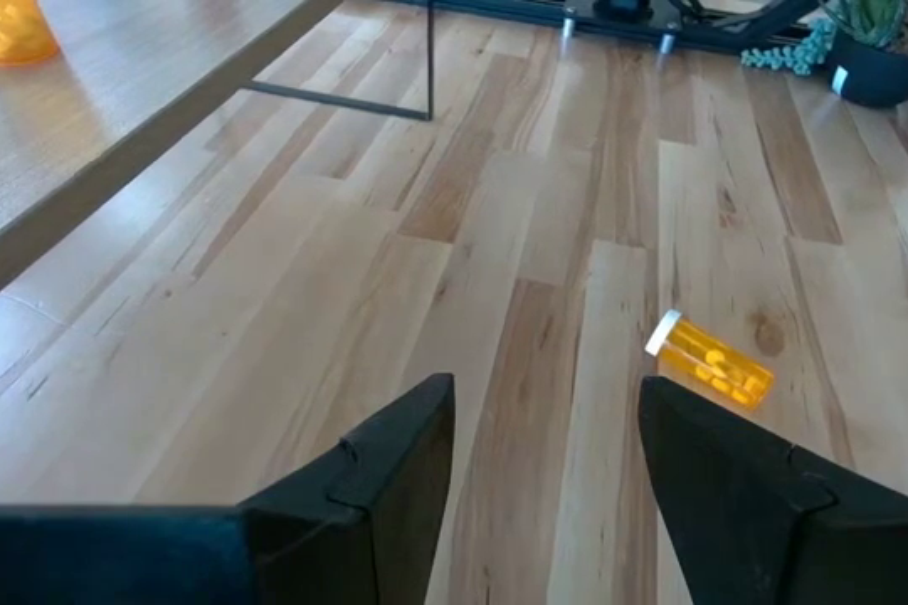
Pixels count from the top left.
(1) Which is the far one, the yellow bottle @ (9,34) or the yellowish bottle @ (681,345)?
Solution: Probably the yellowish bottle.
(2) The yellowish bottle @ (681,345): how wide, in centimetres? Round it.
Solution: Approximately 2 centimetres.
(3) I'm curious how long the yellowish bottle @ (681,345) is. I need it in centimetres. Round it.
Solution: About 6 centimetres, I think.
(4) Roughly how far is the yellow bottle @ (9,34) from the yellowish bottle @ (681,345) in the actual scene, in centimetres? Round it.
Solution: Estimated: 30 centimetres.
